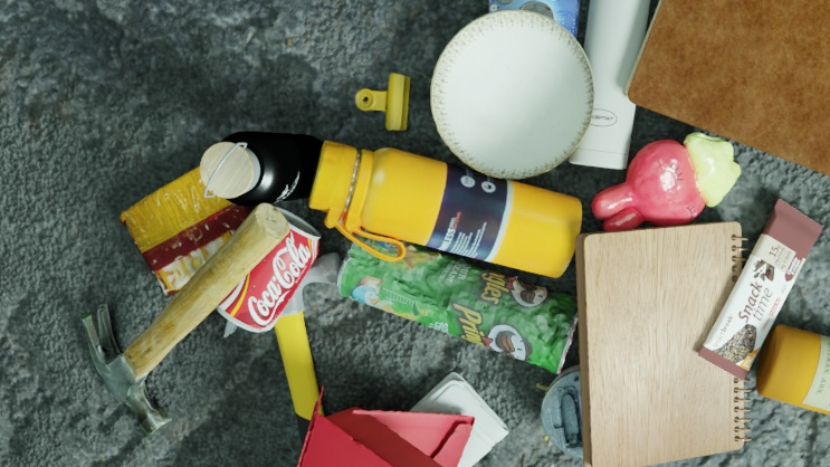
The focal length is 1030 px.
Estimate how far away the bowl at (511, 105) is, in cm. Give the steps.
Edge pixels: (511, 9), (511, 179)
True size ≈ 15.1 cm
Size in pixels = 179 − 9 = 170 px
Distance from the camera = focal length × true size ÷ size in pixels = 1030 × 15.1 ÷ 170 = 91.5 cm
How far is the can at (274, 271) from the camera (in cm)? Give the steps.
Edge pixels: (298, 217), (227, 334)
True size ≈ 12.6 cm
Size in pixels = √((298 − 227)² + (334 − 217)²) = 137 px
Distance from the camera = focal length × true size ÷ size in pixels = 1030 × 12.6 ÷ 137 = 94.7 cm
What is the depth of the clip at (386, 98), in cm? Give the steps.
Edge pixels: (390, 73), (390, 131)
True size ≈ 5.4 cm
Size in pixels = 131 − 73 = 58 px
Distance from the camera = focal length × true size ÷ size in pixels = 1030 × 5.4 ÷ 58 = 95.9 cm
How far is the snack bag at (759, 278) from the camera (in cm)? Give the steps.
Edge pixels: (802, 213), (720, 368)
True size ≈ 15.7 cm
Size in pixels = √((802 − 720)² + (368 − 213)²) = 175 px
Distance from the camera = focal length × true size ÷ size in pixels = 1030 × 15.7 ÷ 175 = 92.4 cm
